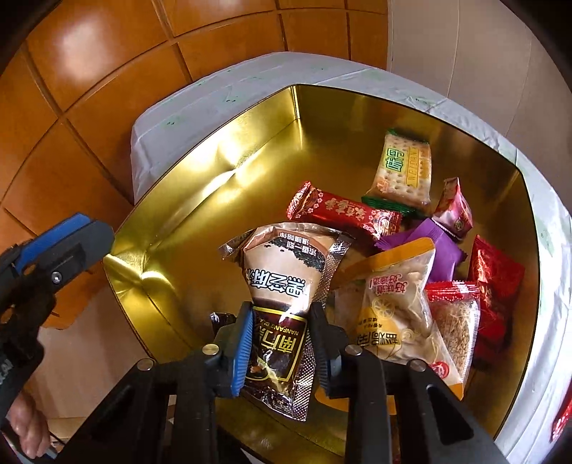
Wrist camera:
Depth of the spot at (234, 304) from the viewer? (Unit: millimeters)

Approximately 149 mm

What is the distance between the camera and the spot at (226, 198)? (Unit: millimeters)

Approximately 198 mm

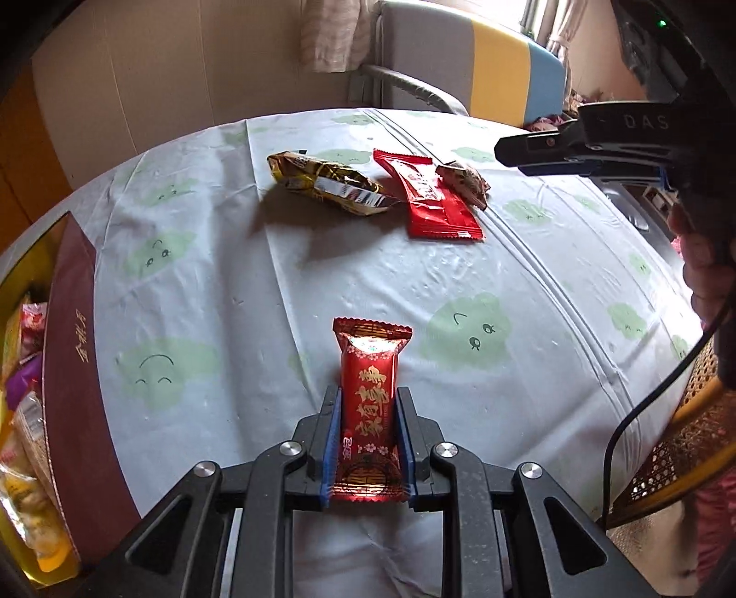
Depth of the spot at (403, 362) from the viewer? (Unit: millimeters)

Approximately 141 mm

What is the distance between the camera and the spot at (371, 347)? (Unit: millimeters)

Approximately 122 mm

